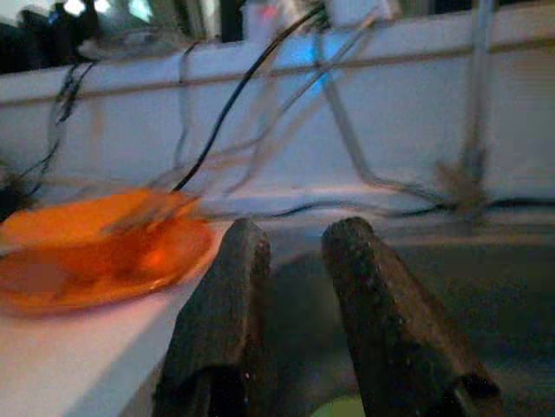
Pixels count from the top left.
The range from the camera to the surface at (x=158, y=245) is 36.5cm.
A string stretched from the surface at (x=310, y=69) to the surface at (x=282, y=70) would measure 3.6cm.
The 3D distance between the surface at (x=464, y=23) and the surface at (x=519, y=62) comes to 8.2cm.
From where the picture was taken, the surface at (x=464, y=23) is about 38.2cm away.
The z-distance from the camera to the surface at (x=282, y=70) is 43.7cm.
